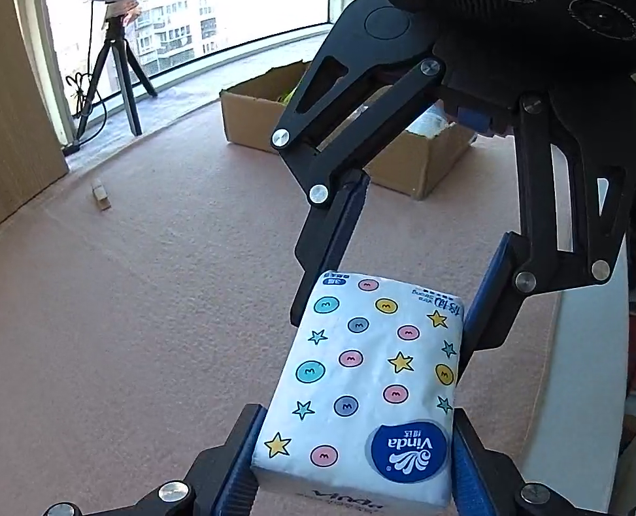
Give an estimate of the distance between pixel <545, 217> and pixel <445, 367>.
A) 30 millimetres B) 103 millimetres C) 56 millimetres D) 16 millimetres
C) 56 millimetres
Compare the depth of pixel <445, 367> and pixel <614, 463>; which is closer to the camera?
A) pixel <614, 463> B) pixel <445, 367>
B) pixel <445, 367>
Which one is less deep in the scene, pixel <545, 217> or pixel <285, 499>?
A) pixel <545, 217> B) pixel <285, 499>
A) pixel <545, 217>
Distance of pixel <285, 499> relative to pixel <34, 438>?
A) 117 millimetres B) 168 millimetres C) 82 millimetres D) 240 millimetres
B) 168 millimetres
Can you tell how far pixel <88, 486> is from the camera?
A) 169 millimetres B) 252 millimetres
A) 169 millimetres
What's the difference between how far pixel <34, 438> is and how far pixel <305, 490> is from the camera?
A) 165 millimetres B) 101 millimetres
B) 101 millimetres
